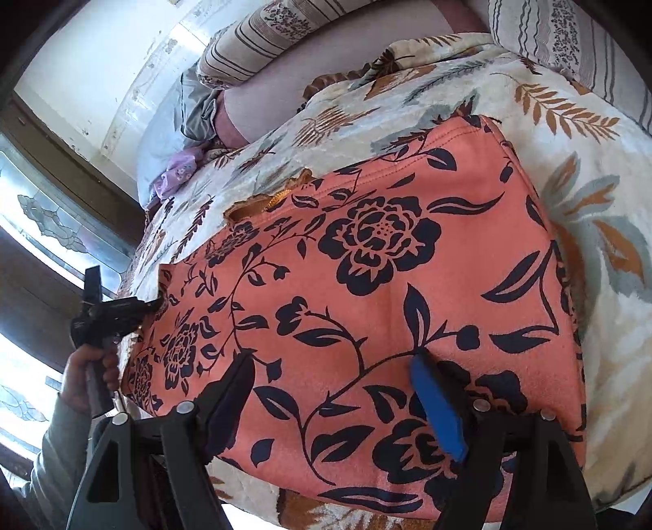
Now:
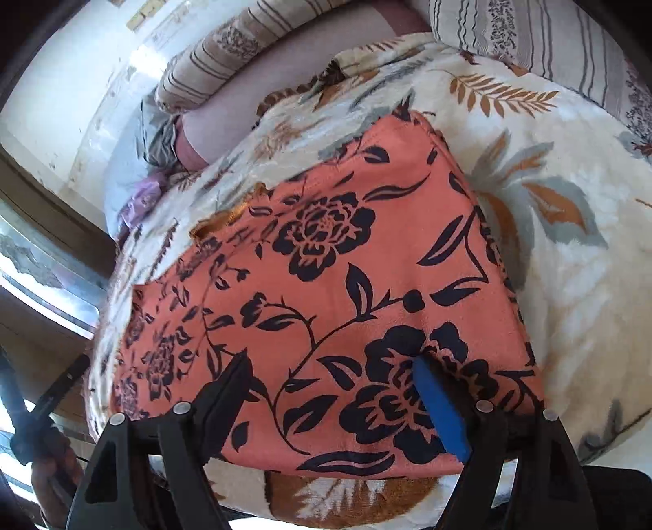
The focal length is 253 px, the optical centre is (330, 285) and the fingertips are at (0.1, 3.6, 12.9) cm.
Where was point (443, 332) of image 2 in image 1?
[502, 380]
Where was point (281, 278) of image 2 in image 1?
[327, 285]
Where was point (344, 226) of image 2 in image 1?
[405, 238]
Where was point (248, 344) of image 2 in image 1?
[283, 355]
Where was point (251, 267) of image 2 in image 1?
[291, 265]
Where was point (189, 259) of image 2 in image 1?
[220, 242]
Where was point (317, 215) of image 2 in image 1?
[373, 217]
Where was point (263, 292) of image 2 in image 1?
[304, 297]
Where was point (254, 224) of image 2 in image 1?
[297, 215]
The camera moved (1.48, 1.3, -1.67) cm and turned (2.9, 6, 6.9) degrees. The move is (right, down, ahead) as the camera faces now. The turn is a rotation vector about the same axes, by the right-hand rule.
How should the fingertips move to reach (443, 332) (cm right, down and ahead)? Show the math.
Match in image 1: (502, 380)
Lens distortion: too large to triangulate
Depth by eye ≈ 9.6 cm
Right of the camera ≈ 4.7 cm
Down from the camera ≈ 1.9 cm
From the fingertips = (right, down, depth) - fingertips = (4.7, 1.9, 9.6) - (0.1, 3.6, 12.9) = (4.6, -1.7, -3.3) cm
If I closed now, would that point be between the fingertips? no
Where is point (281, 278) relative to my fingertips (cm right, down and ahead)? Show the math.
Match in image 1: (327, 285)
Lens distortion: small
With the camera's turn undone = (327, 285) rotated by (-2.9, -6, -6.9) degrees = (301, 300)
Disparity in y = 300 - 278 = 22 px
Pixels from centre = 300 - 285 = 15 px
Depth = (focal length * move down - pixels from centre * move ahead) / disparity = (253 * 1.3 - 15 * (-1.67)) / 22 = (328.9 - (-25.05)) / 22 = 353.95 / 22 = 16.1 cm
Right of the camera = (x - centre x) * depth / focal length = (281 - 330) * 16.1 / 253 = -3.1 cm
Down from the camera = (y - centre y) * depth / focal length = (278 - 285) * 16.1 / 253 = -0.4 cm
From the fingertips = (right, down, depth) - fingertips = (-3.1, -0.4, 16.1) - (0.1, 3.6, 12.9) = (-3.2, -4.0, 3.2) cm
If I closed now, would that point be between the fingertips? no
